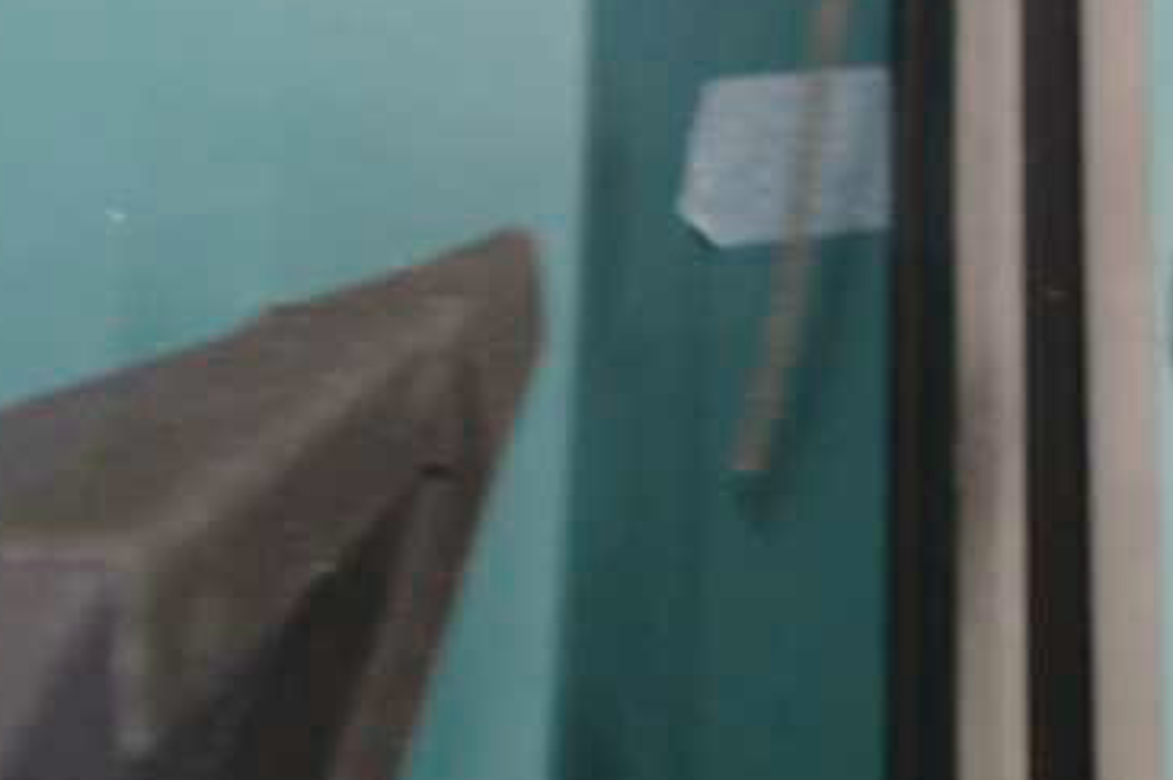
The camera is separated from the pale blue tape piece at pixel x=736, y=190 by 210 mm.
